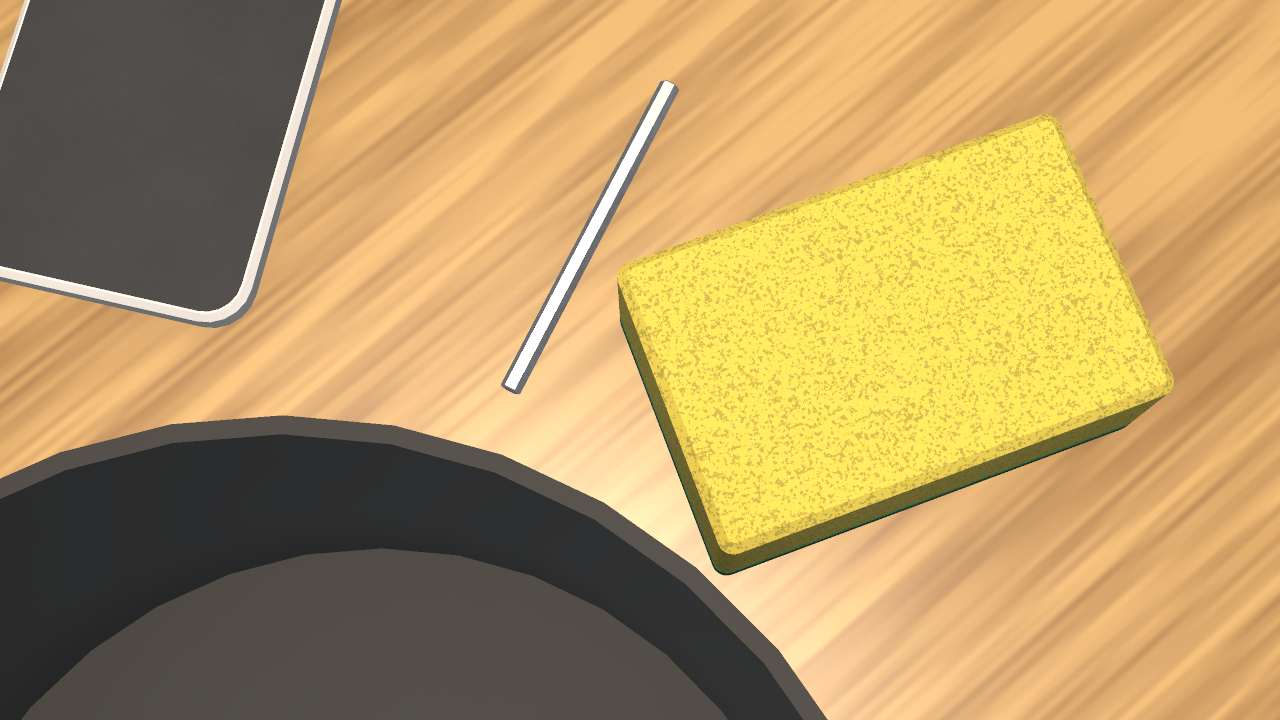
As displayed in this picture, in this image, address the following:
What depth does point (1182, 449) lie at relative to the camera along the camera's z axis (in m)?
0.404

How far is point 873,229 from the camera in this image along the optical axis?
0.376 meters

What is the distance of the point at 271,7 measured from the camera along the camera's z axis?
0.420 metres

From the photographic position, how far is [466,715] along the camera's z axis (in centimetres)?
38.8

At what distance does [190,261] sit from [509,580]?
9.9 cm

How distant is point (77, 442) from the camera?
406mm

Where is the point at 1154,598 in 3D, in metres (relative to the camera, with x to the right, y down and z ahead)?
(0.109, 0.051, 0.396)

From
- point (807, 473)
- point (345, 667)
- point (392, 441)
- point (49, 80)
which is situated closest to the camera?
point (392, 441)

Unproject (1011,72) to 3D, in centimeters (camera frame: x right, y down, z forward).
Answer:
(8.5, -6.5, 42.4)

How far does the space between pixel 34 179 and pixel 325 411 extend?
3.25 inches

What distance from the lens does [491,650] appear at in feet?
1.282

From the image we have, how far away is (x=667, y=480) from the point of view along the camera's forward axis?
0.403 m

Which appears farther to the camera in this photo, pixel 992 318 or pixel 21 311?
pixel 21 311

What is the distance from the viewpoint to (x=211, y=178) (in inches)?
16.17

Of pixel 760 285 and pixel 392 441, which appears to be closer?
pixel 392 441

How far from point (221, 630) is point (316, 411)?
0.168ft

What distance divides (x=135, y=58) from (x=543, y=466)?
0.130 m
